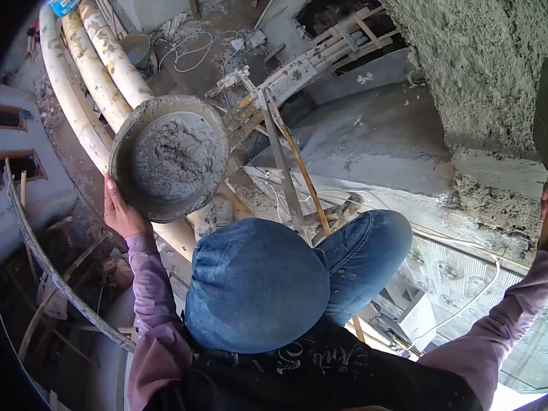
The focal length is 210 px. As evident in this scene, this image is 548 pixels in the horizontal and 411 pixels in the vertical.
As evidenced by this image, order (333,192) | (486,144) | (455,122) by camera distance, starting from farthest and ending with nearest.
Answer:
(333,192)
(455,122)
(486,144)

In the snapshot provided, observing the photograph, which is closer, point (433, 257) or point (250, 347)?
point (250, 347)

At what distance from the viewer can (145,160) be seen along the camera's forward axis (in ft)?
1.317

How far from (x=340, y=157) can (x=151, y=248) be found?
1.113 metres

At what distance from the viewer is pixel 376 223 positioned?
41.7 cm

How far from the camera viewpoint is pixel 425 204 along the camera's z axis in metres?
0.587

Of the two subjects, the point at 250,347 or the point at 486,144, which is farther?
the point at 486,144

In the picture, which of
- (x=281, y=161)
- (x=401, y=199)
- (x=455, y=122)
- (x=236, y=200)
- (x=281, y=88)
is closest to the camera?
(x=455, y=122)

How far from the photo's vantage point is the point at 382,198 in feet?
2.539

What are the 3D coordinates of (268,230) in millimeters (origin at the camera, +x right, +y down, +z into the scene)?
(-6, 23, 198)

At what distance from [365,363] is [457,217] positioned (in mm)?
553

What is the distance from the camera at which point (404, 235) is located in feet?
1.318

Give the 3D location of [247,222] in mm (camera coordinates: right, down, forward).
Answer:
(-27, 17, 208)

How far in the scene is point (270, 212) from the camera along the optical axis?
357.7cm

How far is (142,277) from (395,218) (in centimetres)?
52.8

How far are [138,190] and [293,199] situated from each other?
67.1 cm

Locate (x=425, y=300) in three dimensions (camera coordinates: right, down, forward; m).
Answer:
(1.028, 0.674, 1.080)

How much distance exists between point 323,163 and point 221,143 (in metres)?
0.960

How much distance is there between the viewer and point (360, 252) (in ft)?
1.341

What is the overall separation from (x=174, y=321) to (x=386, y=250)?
459mm

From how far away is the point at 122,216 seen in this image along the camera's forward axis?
30.3 cm

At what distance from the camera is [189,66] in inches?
98.01

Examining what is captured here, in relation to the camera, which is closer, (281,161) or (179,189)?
(179,189)
